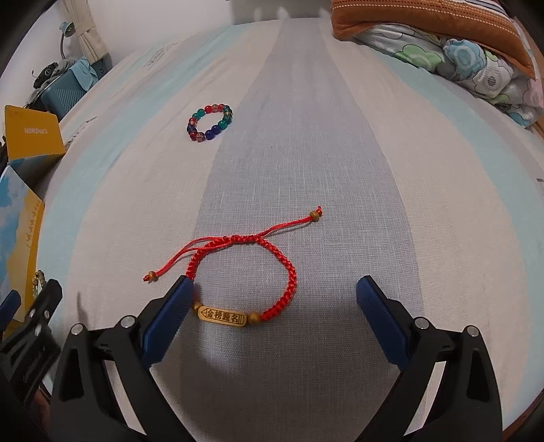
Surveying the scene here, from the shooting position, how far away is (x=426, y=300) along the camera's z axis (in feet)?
0.334

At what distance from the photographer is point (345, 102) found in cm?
22.1

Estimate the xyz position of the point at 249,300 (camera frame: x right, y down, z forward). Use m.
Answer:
(-0.016, 0.045, 0.113)

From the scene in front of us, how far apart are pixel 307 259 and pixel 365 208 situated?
0.185 feet

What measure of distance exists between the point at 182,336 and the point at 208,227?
7.6cm

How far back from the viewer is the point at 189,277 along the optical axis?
11.9cm

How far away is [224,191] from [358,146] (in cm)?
12.5

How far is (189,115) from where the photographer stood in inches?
9.17

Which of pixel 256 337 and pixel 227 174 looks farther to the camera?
pixel 227 174

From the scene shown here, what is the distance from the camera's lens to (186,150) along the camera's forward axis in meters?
0.189

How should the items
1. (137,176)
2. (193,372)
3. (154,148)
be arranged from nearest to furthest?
(193,372) < (137,176) < (154,148)

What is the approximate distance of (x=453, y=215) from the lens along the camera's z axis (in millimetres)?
128

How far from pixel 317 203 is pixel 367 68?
386mm

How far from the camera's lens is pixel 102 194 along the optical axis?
0.172 meters

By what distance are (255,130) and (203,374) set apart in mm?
208

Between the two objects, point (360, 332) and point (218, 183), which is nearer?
point (360, 332)

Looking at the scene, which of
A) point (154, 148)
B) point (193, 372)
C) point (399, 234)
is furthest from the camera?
point (154, 148)

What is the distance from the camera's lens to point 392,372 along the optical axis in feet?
0.275

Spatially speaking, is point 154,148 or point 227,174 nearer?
point 227,174

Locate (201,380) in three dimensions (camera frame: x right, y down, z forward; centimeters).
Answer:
(-4.5, 9.3, 9.0)

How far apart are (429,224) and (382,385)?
0.376 ft

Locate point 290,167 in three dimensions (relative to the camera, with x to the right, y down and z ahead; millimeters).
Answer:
(10, -43, 163)

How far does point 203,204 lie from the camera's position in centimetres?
15.1
